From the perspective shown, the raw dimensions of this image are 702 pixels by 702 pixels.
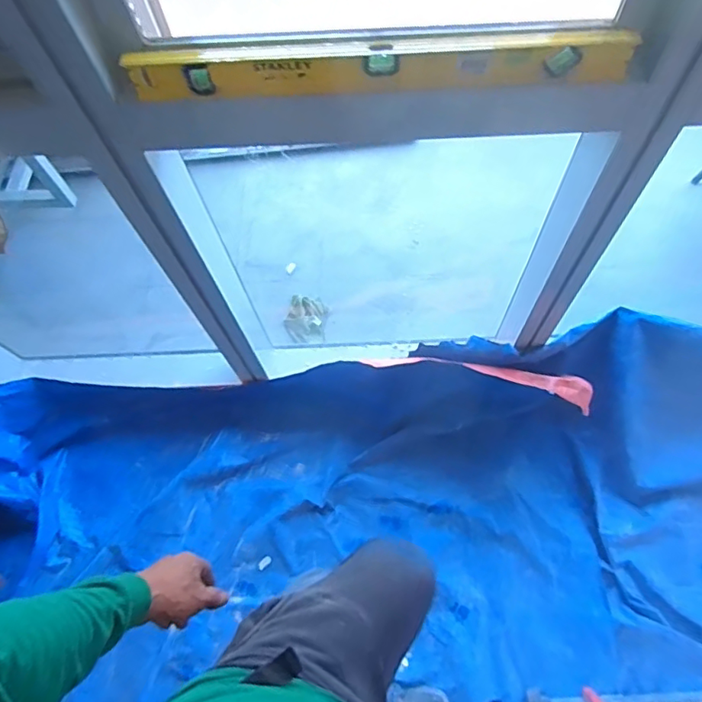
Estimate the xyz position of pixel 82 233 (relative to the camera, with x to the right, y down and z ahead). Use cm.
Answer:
(-90.2, -40.5, 184.6)

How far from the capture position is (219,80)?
62.8cm

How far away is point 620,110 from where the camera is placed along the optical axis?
0.661m

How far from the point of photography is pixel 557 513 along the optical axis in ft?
4.694

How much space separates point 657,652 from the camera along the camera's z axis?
130.8 cm

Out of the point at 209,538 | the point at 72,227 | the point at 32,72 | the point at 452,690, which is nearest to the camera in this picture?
the point at 32,72

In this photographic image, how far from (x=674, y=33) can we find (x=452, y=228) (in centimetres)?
126.6

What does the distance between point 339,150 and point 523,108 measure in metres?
1.409

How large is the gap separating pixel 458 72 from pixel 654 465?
1234 millimetres

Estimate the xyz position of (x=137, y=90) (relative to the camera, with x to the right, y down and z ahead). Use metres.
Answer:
(-0.255, -0.315, 0.642)

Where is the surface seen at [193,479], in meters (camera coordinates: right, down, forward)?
(-0.421, 0.340, 1.508)

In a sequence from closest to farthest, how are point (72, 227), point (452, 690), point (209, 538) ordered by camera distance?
point (452, 690) → point (209, 538) → point (72, 227)

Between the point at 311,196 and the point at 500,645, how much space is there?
1.491 meters

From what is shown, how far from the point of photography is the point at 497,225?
170.4 centimetres

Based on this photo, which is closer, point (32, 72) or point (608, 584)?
point (32, 72)

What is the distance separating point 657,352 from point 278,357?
105.7 cm

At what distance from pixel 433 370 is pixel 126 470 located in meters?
0.906

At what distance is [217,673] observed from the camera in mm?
537

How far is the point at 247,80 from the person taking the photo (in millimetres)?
626

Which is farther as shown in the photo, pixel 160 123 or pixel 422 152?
pixel 422 152

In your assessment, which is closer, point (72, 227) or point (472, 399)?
point (472, 399)

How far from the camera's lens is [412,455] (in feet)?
4.969

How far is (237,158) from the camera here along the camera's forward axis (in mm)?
1879
